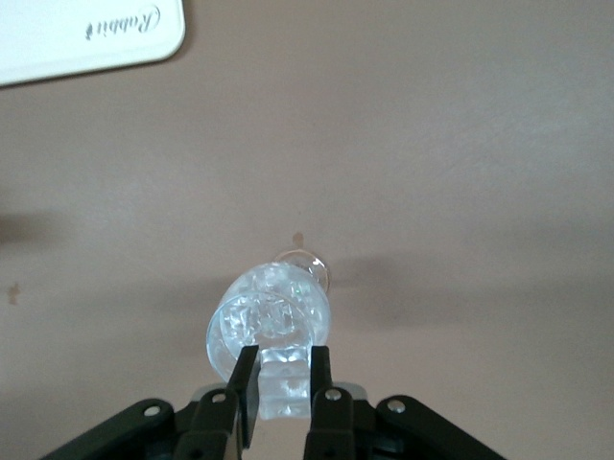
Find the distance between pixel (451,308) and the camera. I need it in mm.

About 397 mm from the camera.

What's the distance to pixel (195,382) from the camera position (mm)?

Close to 426 mm.

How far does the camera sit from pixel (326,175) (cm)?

Its depth is about 39.9 cm.

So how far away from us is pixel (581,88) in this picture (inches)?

Depth: 14.6 in.

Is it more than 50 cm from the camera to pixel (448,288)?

no

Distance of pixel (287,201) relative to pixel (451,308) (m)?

Best guess: 0.210 m.

